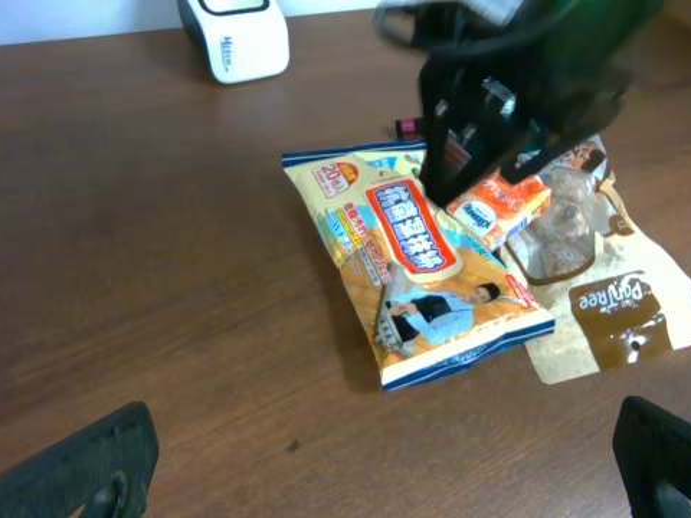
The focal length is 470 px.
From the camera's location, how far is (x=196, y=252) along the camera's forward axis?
0.374m

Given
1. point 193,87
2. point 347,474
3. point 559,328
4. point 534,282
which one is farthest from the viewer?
point 193,87

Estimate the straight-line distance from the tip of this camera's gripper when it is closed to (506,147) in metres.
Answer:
0.174

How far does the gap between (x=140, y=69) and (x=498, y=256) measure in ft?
1.397

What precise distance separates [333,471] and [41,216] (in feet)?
0.975

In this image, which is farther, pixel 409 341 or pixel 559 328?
pixel 559 328

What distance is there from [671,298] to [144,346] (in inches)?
15.51

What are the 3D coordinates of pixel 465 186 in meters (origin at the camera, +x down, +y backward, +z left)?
(-0.041, -0.257, -0.067)

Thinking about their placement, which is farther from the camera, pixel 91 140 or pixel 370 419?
pixel 91 140

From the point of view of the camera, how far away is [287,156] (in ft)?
1.371

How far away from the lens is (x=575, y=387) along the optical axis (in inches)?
12.94

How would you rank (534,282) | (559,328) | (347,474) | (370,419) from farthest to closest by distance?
(534,282) → (559,328) → (370,419) → (347,474)

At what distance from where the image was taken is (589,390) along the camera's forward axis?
328 millimetres

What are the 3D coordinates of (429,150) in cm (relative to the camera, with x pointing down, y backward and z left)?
(-6.3, -26.8, -4.9)

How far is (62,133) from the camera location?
446 mm

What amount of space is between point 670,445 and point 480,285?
26.5 centimetres

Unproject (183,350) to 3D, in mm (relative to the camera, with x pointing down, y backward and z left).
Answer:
(61, -322, 107)

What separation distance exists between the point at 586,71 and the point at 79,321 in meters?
0.345

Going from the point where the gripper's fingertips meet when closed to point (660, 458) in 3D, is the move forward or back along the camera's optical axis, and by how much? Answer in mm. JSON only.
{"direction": "back", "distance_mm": 19}

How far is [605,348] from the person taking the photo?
334 mm

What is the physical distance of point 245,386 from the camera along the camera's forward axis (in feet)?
1.018

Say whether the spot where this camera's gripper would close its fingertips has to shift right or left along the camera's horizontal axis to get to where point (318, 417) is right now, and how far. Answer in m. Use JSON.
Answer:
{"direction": "left", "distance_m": 0.024}

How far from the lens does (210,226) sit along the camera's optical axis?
39.3cm

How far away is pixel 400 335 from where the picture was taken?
306mm

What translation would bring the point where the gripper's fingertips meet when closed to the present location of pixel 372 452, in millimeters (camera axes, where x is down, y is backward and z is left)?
(87, -195, -9)

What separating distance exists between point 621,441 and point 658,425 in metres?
0.016

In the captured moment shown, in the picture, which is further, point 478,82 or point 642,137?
point 642,137
